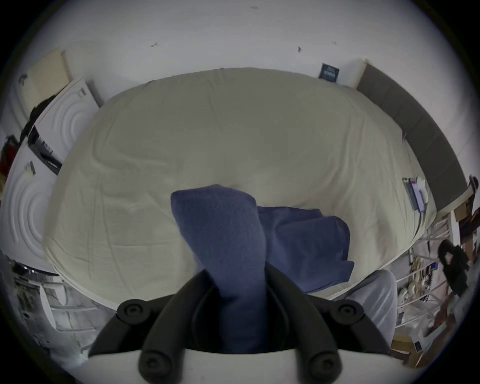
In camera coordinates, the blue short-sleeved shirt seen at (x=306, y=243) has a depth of 7.1 inches.
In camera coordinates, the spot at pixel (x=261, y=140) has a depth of 13.4 inches.
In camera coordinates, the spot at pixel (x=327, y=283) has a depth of 6.2 inches.
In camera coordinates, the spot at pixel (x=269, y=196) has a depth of 10.8 inches.
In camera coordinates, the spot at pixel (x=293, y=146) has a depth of 13.2 inches.
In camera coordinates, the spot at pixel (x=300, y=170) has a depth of 12.0 inches.
